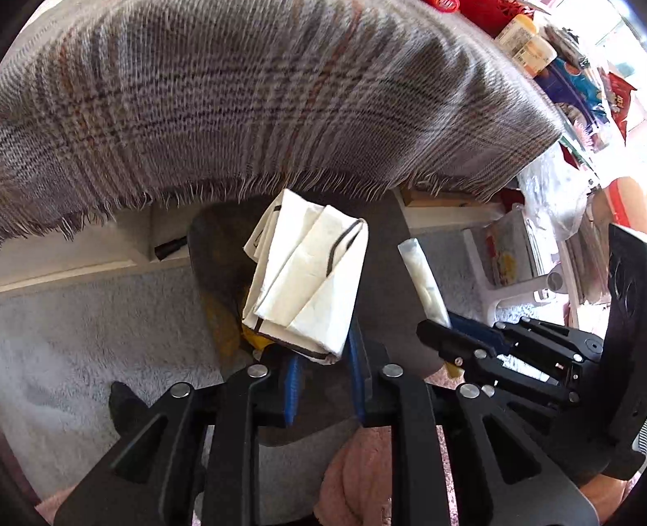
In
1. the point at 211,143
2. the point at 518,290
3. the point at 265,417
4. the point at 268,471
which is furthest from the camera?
the point at 518,290

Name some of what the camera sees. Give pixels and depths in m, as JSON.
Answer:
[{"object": "folded white paper", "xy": [309, 282], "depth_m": 0.090}]

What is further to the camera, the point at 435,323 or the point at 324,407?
the point at 324,407

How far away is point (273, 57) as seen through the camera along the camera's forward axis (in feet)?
0.26

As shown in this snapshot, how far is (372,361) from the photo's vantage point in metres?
0.08

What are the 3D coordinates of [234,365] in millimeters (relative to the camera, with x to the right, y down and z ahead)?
(-61, 70, 156)

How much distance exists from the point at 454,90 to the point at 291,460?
1.666ft

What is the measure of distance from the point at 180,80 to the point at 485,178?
0.30m

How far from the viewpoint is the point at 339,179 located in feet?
0.64

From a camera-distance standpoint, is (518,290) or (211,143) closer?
(211,143)

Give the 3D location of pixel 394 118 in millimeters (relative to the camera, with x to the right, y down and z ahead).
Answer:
(43, -88, 132)

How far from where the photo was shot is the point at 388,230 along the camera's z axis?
22.6 centimetres

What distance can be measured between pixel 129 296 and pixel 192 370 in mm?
157

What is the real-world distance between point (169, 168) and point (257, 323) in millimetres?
114

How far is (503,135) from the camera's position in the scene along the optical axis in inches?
6.14

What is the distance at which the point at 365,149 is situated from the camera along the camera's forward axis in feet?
0.53

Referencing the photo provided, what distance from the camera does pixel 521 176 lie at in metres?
0.32

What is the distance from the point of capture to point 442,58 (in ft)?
0.28
